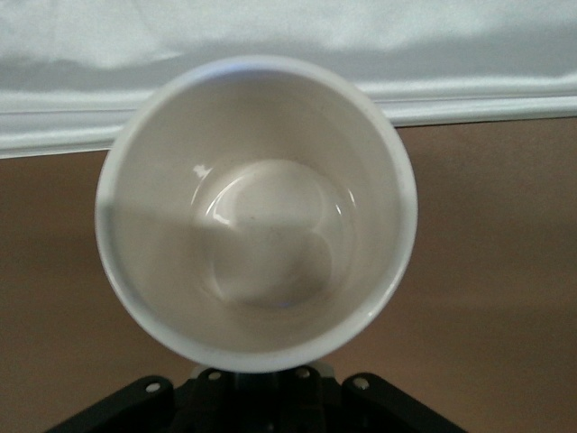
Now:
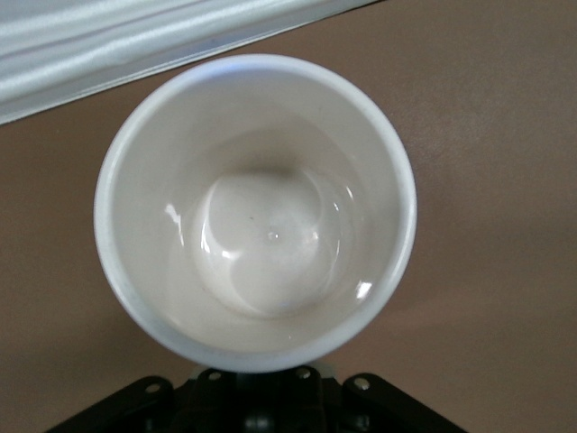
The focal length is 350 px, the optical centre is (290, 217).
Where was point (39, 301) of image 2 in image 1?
[51, 285]
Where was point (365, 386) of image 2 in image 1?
on the gripper
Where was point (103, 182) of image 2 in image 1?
moved
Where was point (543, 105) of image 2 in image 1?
[437, 250]
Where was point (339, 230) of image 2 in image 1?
moved
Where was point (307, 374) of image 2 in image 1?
on the gripper
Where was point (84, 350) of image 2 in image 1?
[75, 325]
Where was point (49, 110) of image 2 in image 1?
[77, 152]
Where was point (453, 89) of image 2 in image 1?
hidden
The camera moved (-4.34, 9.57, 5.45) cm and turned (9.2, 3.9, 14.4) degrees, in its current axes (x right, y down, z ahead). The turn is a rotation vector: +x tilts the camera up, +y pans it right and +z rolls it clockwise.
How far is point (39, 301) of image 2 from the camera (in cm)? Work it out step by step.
Match in image 1: (51, 285)
Lens distortion: small
With the camera's turn undone = (51, 285) rotated by (-9.2, -3.9, -14.4) degrees = (33, 419)
Shift in y = 419 - 301 = 118 px
Pixels from centre = 419 - 217 = 202 px
Depth = (focal length * move down - pixels from centre * move ahead) / shift = (350 * 9.57 - 202 * 5.45) / 118 = (3349.5 - 1100.9) / 118 = 2248.6 / 118 = 19.1 cm
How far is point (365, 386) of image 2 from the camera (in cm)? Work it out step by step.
Match in image 1: it moves with the camera, so can't triangulate
Depth: about 10.7 cm
